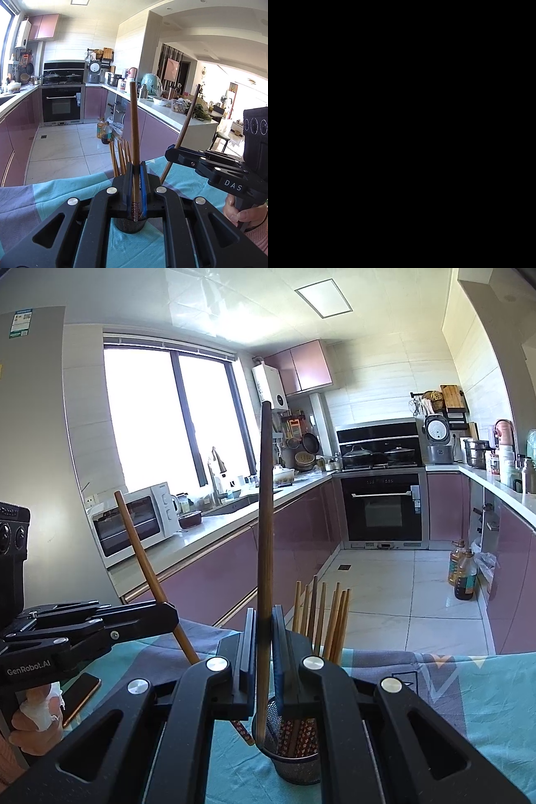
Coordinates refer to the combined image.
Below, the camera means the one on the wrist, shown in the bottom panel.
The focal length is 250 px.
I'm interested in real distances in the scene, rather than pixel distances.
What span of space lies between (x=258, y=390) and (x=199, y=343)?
2.768 feet

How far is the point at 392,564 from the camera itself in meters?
2.023

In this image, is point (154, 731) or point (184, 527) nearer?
point (154, 731)

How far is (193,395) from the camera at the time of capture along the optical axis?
1.834 meters

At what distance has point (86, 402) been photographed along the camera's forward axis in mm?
965

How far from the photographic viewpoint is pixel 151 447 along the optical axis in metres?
1.508

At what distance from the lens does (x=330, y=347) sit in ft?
7.380

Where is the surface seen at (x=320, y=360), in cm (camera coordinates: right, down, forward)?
(56.8, -187.1, 216.9)

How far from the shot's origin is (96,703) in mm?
298

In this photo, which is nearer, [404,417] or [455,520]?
[455,520]

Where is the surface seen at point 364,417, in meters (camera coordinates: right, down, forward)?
(1.062, -1.313, 2.426)

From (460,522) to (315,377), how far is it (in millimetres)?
2037

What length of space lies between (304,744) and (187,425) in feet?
6.648

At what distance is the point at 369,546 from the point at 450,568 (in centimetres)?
97.6

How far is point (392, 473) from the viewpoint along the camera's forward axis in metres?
2.029

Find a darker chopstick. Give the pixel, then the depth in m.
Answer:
(266,524), 0.095 m

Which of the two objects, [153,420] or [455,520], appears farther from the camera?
[455,520]

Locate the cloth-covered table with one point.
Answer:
(486, 701)

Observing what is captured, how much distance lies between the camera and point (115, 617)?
0.117 metres
